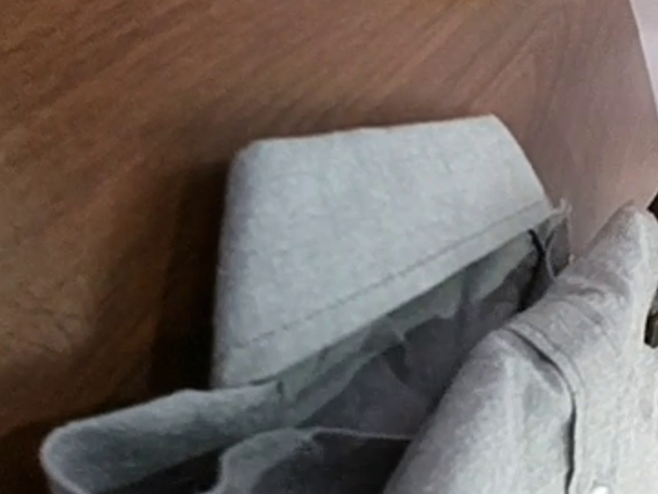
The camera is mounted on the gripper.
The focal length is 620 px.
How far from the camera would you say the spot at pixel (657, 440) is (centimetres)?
23.0 cm
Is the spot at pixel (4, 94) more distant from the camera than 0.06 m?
yes
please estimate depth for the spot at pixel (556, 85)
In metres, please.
0.304 m
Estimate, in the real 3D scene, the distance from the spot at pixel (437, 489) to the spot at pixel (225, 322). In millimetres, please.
47 mm
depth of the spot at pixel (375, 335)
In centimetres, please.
14.9 cm
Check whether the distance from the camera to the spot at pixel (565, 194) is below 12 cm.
no
